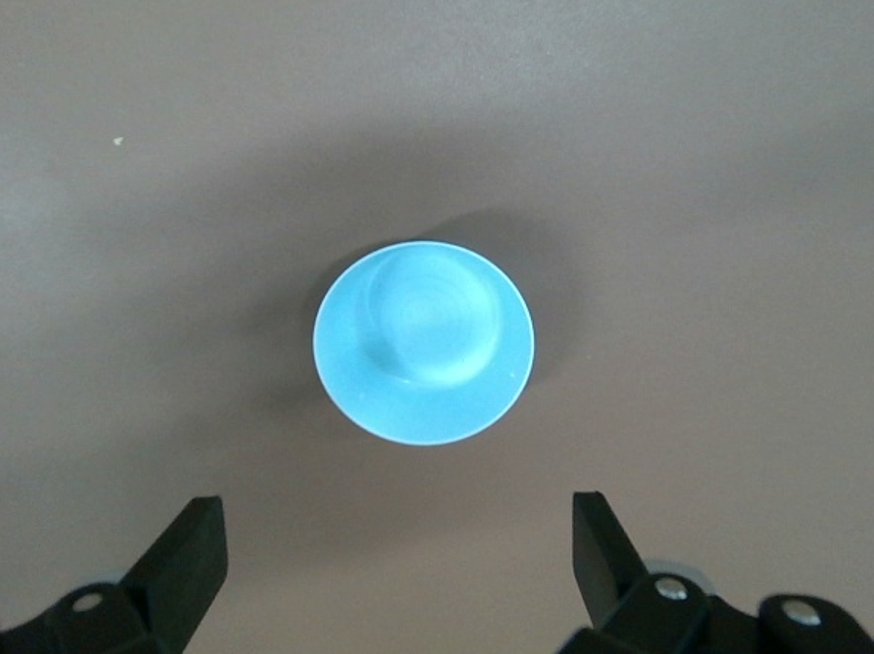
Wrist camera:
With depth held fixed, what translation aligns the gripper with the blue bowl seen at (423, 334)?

Right 0.3 cm, then up 0.8 cm.

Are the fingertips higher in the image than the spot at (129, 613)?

Yes.

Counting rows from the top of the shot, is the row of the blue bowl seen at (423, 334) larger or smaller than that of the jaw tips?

Smaller.

